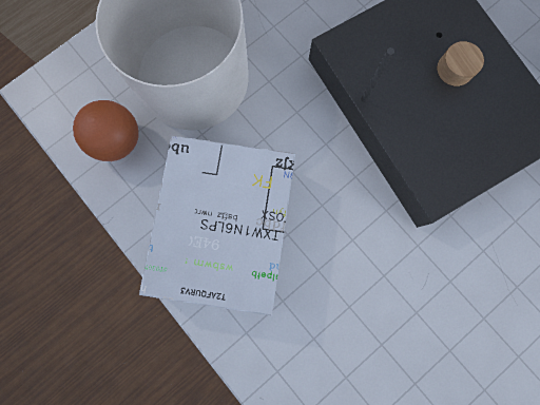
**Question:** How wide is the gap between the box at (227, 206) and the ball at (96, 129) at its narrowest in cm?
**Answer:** 3.0

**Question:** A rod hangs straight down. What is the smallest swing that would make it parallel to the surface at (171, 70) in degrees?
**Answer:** 90

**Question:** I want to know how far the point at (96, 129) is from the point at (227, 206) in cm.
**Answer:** 10.0

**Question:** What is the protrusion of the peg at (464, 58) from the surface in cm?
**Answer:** 1.3

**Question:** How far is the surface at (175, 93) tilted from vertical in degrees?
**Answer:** 0

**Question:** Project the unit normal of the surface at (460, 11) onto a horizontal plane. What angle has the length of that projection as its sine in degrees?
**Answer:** 0

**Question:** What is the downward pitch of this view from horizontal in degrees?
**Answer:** 81

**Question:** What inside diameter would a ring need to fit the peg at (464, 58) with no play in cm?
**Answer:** 2.6

